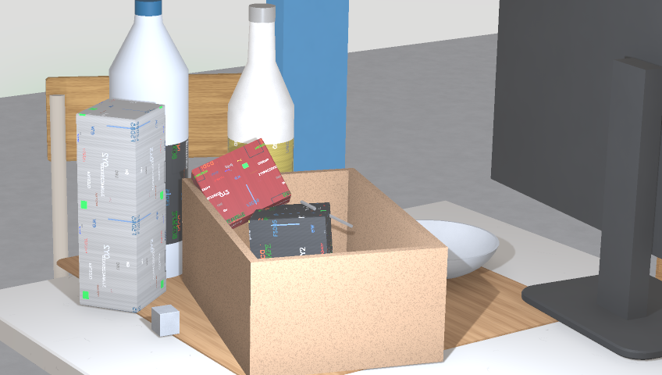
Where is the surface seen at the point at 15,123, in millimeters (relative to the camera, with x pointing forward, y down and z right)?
(6334, -236, -1158)

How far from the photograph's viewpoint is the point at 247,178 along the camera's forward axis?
1.870 meters

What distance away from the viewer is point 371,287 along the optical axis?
1.684 meters

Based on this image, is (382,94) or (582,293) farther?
(382,94)

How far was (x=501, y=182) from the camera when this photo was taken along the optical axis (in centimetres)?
206.9

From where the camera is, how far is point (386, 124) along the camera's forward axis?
21.107 ft

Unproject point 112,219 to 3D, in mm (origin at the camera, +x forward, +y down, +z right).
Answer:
(1824, 34, -231)

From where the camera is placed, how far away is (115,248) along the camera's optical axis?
183.1 cm

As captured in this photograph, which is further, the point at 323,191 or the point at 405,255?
the point at 323,191

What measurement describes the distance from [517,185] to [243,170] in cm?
35.6

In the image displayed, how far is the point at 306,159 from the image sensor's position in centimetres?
453.7

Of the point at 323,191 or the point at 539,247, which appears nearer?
the point at 323,191

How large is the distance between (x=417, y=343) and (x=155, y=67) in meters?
0.434

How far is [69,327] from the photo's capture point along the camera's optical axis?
180.3 centimetres

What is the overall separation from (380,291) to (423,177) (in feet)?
13.333

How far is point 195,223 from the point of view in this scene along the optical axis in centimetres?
186.1

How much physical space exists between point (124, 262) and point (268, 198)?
0.169 meters
